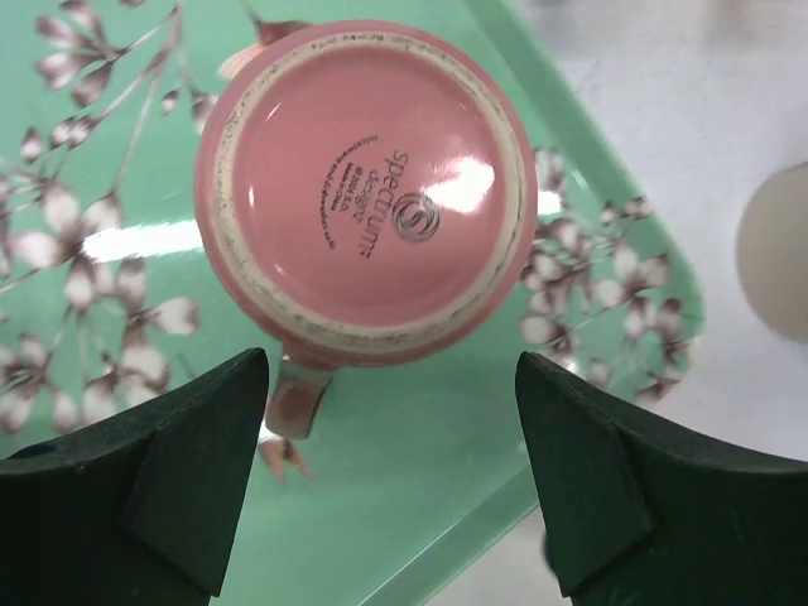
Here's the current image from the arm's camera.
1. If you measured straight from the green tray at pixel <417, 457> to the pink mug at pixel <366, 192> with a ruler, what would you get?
16.1 centimeters.
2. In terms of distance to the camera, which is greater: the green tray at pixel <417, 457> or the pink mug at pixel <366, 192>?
The green tray.
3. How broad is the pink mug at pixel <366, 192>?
8.1 centimeters.
